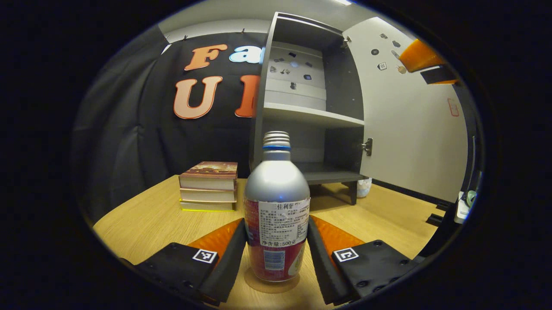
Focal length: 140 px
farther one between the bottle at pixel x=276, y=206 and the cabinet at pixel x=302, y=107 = cabinet
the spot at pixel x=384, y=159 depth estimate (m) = 0.302
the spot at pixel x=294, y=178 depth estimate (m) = 0.111
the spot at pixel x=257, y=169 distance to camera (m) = 0.120
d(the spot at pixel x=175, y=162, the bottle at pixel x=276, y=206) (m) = 0.823
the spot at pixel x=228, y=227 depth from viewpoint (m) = 0.112
